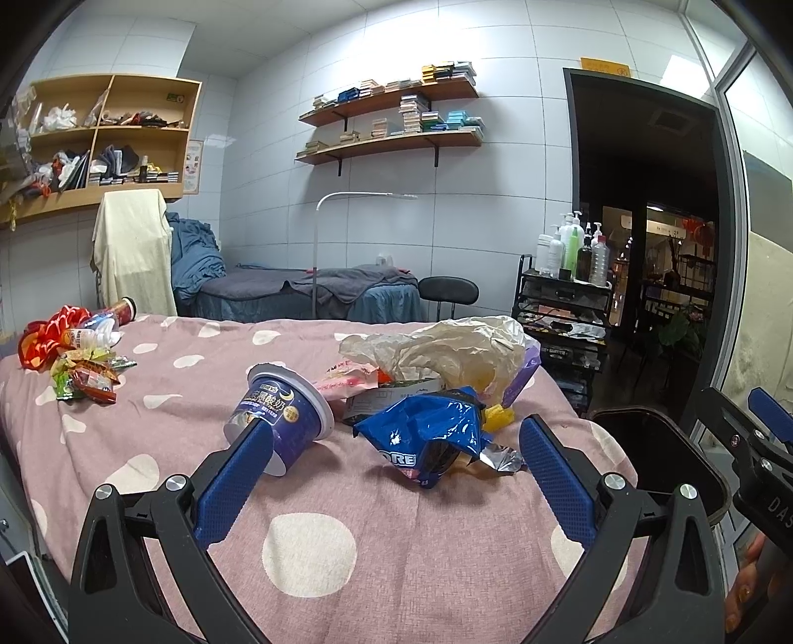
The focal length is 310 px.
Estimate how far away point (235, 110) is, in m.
2.247
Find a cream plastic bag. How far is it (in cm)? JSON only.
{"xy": [480, 354], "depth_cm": 25.0}
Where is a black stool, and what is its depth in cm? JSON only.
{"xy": [436, 289], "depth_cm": 153.9}
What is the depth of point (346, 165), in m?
1.766
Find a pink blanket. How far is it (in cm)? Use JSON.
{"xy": [334, 551], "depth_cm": 15.3}
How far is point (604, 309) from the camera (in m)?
0.853
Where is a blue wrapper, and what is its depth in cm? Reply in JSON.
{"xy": [422, 432], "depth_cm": 20.5}
